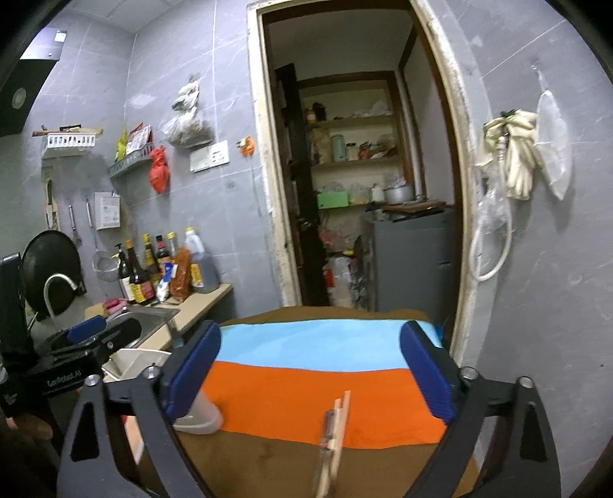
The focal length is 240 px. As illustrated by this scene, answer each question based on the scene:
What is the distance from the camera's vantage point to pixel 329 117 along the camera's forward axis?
185.1 centimetres

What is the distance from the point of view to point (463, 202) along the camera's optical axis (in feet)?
2.368

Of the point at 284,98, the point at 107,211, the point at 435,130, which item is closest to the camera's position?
the point at 107,211

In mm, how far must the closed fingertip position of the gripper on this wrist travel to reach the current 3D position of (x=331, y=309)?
471

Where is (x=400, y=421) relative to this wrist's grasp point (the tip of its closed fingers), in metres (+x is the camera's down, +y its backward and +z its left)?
(0.197, -0.130, -0.131)

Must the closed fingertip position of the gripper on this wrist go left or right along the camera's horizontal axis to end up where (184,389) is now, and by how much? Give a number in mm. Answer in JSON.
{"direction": "left", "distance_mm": 47}

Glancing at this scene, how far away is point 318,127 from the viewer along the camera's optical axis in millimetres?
1843

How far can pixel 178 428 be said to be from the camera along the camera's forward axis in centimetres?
25.7

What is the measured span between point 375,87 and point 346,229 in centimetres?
138.7

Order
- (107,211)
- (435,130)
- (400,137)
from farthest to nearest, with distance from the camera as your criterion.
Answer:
(400,137) > (435,130) > (107,211)

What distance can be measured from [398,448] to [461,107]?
3.146 feet

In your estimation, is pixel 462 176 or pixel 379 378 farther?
pixel 462 176

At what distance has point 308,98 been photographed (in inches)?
71.83

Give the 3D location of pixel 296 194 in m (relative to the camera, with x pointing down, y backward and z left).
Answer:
(-0.453, -1.617, 0.084)

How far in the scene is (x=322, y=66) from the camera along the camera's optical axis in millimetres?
1548

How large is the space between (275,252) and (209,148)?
47.0 centimetres

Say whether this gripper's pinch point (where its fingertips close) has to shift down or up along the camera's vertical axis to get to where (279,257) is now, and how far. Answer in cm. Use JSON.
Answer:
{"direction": "up", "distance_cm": 4.1}

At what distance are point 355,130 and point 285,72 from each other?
0.829 m

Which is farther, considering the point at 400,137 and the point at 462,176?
the point at 400,137

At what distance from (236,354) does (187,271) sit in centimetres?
48.1

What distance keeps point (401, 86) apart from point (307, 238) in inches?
60.70

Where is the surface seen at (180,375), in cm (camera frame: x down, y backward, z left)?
(4.2, -6.9, 4.6)

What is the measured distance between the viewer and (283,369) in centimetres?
40.3

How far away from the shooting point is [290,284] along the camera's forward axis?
2.918 feet

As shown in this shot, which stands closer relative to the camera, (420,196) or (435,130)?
(435,130)

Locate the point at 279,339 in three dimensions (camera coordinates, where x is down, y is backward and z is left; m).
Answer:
(0.177, -0.492, 0.064)

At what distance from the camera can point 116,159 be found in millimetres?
725
